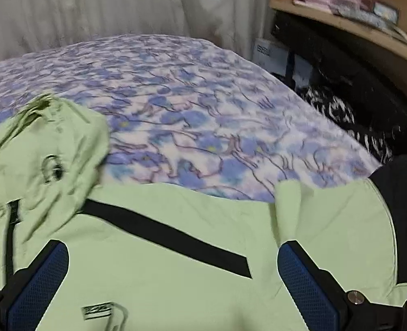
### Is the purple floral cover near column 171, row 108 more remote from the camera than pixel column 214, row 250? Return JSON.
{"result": true}

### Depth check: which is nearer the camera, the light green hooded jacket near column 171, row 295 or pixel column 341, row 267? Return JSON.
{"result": "light green hooded jacket near column 171, row 295"}

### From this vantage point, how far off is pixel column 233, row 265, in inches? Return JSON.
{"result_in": 9.4}

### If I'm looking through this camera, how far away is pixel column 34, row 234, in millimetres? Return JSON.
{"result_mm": 223}

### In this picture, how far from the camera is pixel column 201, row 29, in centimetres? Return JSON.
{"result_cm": 105.4}

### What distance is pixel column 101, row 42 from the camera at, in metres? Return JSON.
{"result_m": 0.846}

